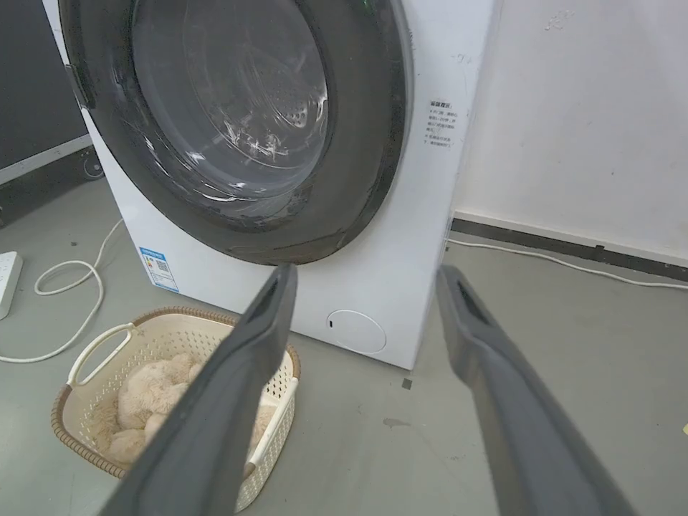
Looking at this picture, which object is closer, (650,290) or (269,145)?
(269,145)

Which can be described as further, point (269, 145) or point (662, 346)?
point (662, 346)

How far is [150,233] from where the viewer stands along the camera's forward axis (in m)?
0.696

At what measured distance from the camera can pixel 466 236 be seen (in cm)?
102.6

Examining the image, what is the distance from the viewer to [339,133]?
15.37 inches

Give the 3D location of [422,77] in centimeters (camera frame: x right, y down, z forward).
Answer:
(8.0, -18.4, 35.3)

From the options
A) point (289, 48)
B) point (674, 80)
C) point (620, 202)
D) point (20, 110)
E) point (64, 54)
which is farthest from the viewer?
point (20, 110)

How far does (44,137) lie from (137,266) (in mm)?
574

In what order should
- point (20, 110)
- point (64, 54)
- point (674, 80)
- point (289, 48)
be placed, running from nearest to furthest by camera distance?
point (289, 48) → point (64, 54) → point (674, 80) → point (20, 110)

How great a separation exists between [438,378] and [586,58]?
72.3 cm

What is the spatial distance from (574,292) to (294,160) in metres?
0.760

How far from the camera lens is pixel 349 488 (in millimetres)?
523

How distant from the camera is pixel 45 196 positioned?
1.221 meters

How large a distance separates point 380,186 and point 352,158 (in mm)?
45

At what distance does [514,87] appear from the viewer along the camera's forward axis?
0.775 m

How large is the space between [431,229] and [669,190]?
2.399ft

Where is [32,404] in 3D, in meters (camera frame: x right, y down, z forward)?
(-0.552, 0.260, 0.621)

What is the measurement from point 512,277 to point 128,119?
0.875 meters

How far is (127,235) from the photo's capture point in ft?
3.368

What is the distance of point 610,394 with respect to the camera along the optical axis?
2.073 feet

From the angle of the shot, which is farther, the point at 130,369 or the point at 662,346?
the point at 662,346

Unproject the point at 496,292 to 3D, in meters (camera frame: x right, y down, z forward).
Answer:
(0.375, 0.083, 0.852)

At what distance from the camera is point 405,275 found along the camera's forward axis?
51.2 cm
